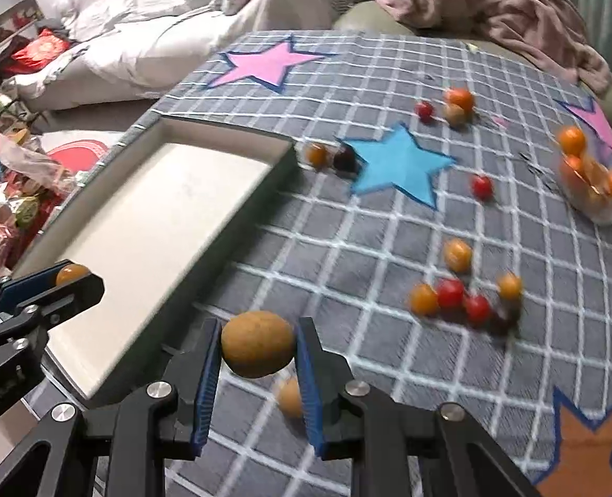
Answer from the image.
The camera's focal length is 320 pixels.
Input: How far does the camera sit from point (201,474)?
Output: 0.171 m
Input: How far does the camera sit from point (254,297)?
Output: 0.243 m
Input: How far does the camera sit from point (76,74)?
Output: 1.309 m
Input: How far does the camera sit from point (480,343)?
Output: 0.204 m
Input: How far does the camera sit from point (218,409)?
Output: 0.199 m
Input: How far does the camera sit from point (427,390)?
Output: 0.192 m
